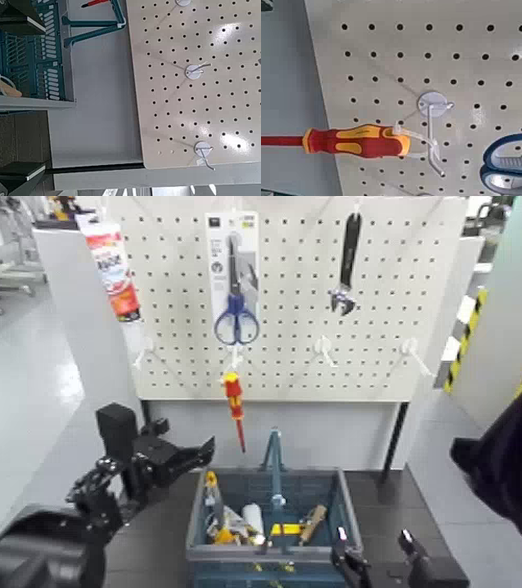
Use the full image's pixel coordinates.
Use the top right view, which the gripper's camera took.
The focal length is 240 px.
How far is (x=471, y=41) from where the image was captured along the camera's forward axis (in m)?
0.24

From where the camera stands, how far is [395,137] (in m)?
0.20

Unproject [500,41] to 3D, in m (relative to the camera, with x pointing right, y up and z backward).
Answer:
(0.106, 0.055, -0.234)

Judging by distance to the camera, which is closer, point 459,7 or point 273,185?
point 459,7

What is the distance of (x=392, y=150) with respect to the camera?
0.669ft

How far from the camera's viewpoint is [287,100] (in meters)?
0.35

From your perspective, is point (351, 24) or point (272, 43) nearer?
point (351, 24)

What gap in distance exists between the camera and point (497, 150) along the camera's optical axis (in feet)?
0.98

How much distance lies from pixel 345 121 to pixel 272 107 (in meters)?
0.13

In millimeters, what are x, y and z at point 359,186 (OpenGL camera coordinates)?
(-51, -138, -368)

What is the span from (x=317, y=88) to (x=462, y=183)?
0.794 feet

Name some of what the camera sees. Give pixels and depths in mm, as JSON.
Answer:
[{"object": "red screwdriver", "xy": [341, 143], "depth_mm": 215}]

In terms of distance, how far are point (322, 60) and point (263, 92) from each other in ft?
0.45

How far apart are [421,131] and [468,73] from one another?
92mm

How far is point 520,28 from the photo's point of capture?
0.23 meters

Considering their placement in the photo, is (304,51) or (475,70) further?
(304,51)

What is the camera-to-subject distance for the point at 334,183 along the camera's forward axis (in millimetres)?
429

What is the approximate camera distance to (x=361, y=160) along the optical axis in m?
0.34
